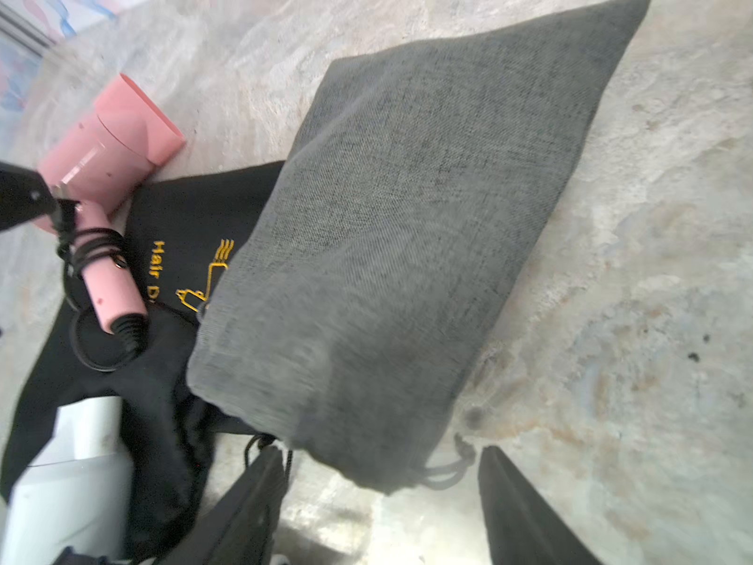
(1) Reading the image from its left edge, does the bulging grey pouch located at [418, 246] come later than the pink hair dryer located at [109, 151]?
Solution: yes
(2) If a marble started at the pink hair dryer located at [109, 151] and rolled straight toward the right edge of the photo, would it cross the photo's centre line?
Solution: yes
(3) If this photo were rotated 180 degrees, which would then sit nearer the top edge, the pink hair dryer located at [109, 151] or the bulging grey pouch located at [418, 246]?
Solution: the bulging grey pouch
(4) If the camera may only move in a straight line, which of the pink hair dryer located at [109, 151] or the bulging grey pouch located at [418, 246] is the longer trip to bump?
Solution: the pink hair dryer
